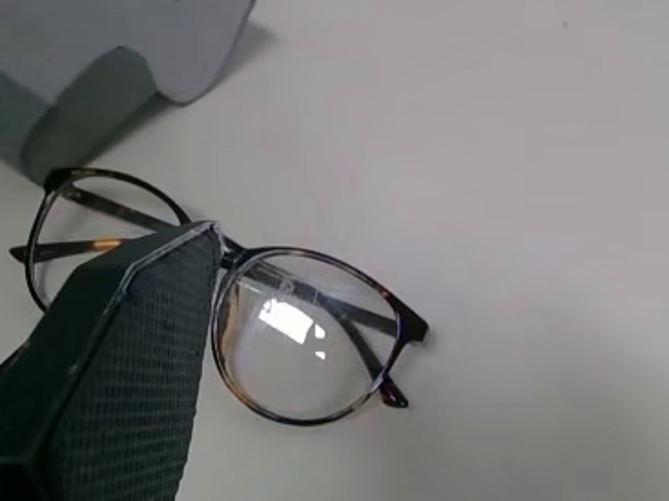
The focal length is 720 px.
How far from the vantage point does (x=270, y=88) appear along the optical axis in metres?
0.312

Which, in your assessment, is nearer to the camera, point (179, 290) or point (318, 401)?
point (179, 290)

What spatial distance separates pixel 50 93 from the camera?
0.254 m

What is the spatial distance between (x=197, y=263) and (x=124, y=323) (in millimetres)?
24

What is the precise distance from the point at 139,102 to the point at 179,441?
0.216 m

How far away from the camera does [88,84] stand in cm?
25.8

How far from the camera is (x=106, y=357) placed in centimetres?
7.0

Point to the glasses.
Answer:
(219,314)

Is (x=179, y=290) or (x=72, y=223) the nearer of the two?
(x=179, y=290)

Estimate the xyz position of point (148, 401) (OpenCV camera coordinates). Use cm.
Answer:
(-1.9, 1.6, 7.8)

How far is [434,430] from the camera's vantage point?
0.206 m

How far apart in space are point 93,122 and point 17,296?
70 mm

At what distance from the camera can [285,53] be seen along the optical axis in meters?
0.332

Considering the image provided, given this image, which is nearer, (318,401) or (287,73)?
(318,401)

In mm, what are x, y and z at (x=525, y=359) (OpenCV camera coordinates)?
(59, 34, 222)

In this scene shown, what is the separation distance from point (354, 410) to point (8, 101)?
0.521 feet

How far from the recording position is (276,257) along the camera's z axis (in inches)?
9.69

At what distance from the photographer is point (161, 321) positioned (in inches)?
3.27
